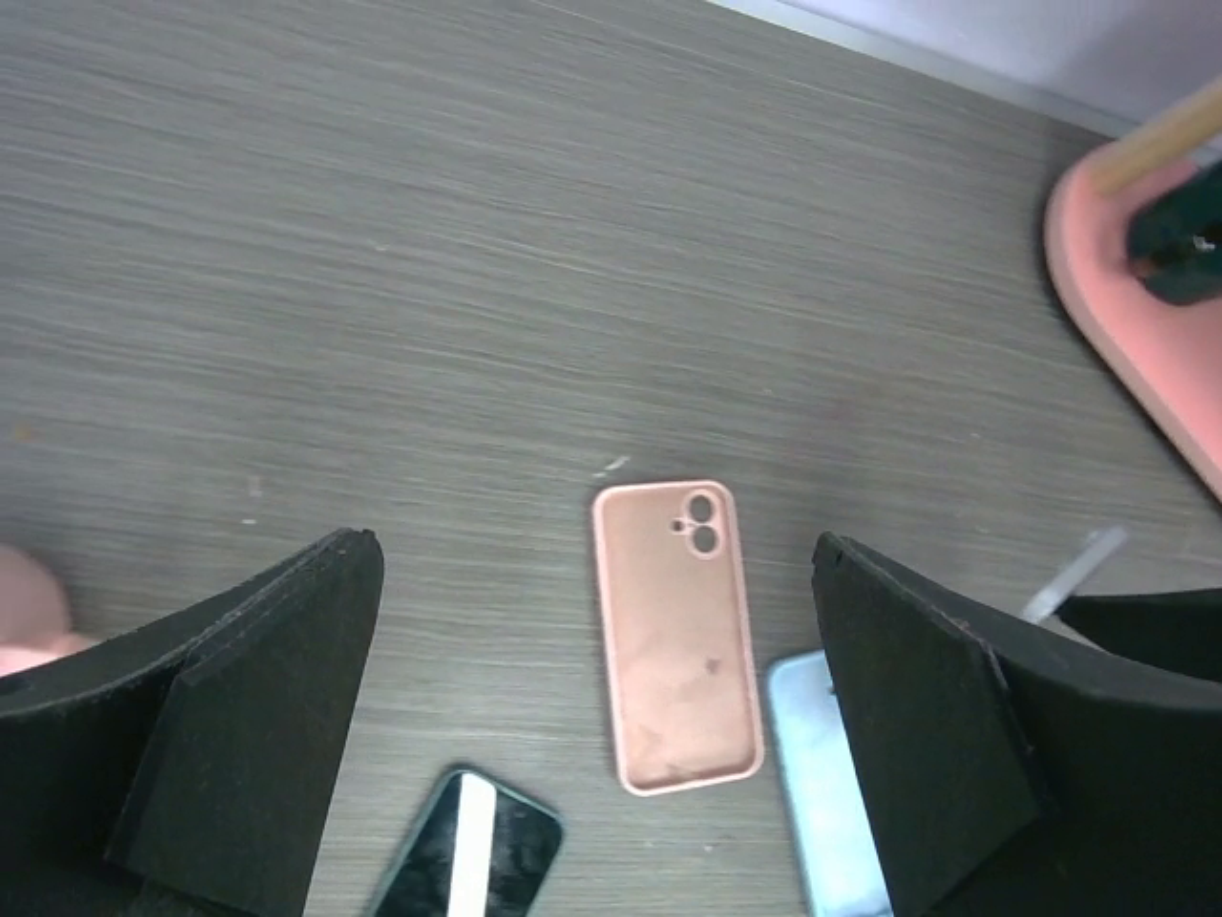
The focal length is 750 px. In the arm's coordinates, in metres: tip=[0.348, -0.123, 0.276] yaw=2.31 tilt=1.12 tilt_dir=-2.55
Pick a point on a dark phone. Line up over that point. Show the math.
Dark phone: at (482, 849)
Where the gripper would land: (461, 604)
Gap right in the picture ~ 0.013 m
Gap up in the picture ~ -0.118 m
Picture right, in the arm's axes = (cos(yaw), sin(yaw)) = (cos(2.31), sin(2.31)) = (-0.674, 0.739)
Picture up, in the arm's axes = (-sin(yaw), cos(yaw)) = (-0.739, -0.674)
Move = gap right * picture right + gap up * picture up = 0.013 * (-0.674, 0.739) + (-0.118) * (-0.739, -0.674) = (0.078, 0.089) m
New position = tip + move = (0.348, -0.123) + (0.078, 0.089) = (0.426, -0.034) m
Distance to move = sqrt(0.078**2 + 0.089**2) = 0.118 m
Lined up before moving (within 0.02 m)? 0.118 >= 0.02, so no
